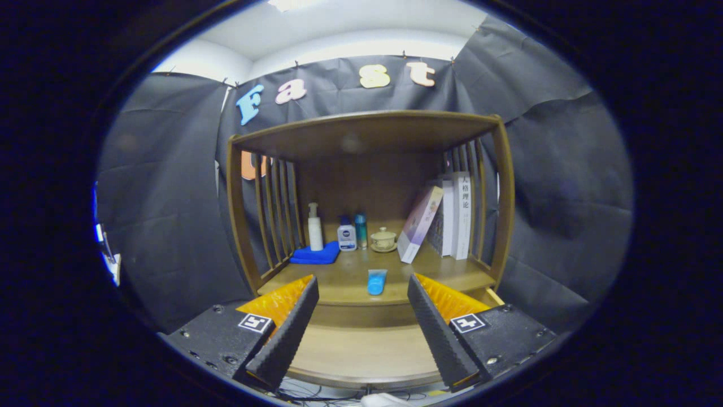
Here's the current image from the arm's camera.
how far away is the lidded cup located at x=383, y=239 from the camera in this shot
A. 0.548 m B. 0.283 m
A

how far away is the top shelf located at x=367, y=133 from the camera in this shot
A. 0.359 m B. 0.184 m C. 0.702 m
A

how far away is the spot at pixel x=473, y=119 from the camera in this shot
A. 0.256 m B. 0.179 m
A

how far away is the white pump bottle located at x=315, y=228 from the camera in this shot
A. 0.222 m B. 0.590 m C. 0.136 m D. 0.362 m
B

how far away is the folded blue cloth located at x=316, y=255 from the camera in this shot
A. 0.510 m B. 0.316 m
A

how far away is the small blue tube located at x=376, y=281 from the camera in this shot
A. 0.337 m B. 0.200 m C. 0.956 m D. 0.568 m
A

